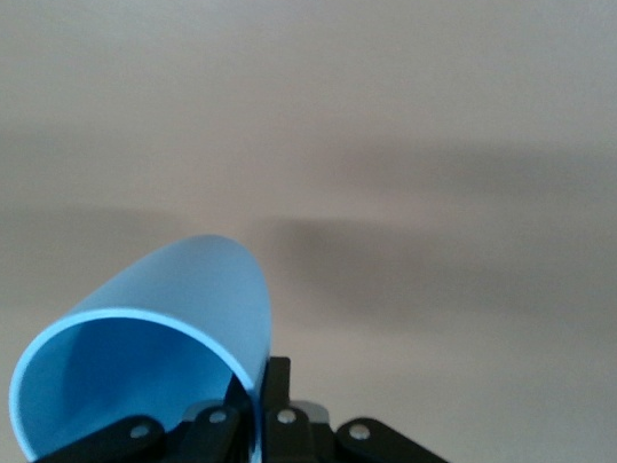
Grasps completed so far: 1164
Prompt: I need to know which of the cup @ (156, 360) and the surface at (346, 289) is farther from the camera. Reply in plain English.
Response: In this photo, of the cup @ (156, 360) and the surface at (346, 289), the more distant one is the surface at (346, 289).

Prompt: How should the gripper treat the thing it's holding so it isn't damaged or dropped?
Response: Keep a steady, gentle grip on its wall

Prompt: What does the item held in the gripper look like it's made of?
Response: Smooth plastic

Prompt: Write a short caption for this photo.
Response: A black robot gripper holds a light blue cup by its rim in front of a plain, pale surface.

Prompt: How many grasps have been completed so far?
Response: So far, 1164 grasps have been completed.

